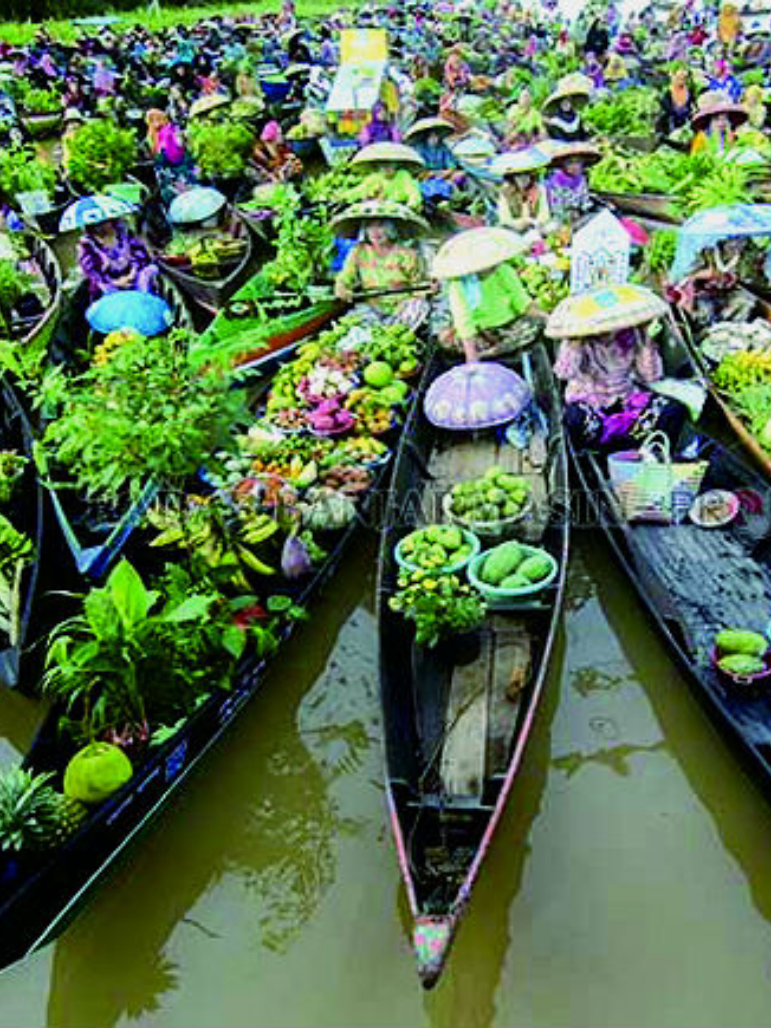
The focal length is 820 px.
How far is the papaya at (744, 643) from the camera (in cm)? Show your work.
Edges: (713, 641), (768, 643)
True span ≈ 35.0 cm
Apparent span = √((768 − 713)² + (643 − 641)²) = 55 px
Distance = focal length × true span / apparent span = 820 × 35.0 / 55 = 521.8 cm
